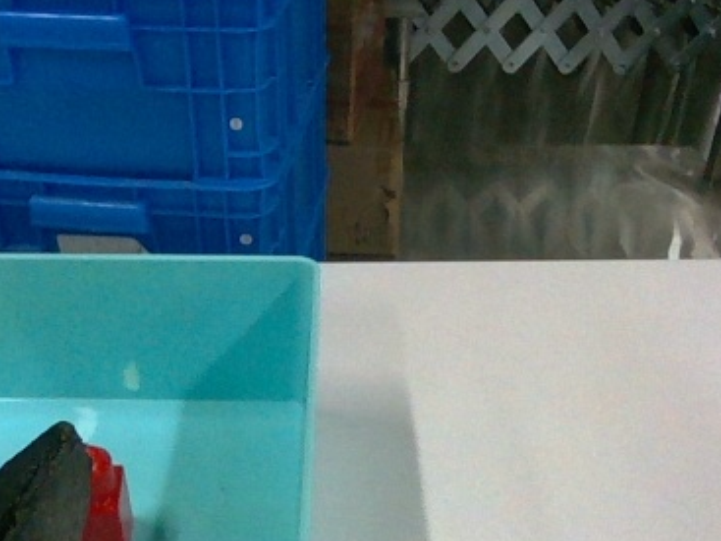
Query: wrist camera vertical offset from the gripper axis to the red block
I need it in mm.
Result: Down by 219mm
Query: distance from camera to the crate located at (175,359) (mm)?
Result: Approx. 465mm
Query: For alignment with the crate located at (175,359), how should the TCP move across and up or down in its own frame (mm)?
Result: Left by 108mm; down by 216mm
